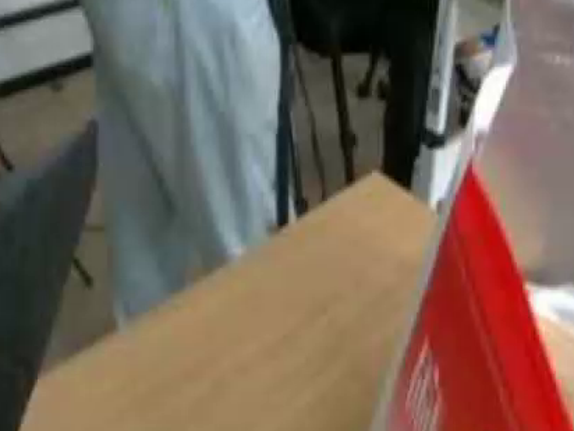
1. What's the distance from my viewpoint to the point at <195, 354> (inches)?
25.8
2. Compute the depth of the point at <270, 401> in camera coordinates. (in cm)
61.8
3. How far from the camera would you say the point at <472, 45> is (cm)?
167.5
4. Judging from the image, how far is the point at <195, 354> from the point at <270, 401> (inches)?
3.3
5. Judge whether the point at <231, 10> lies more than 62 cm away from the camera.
yes
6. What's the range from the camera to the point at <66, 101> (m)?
2.780
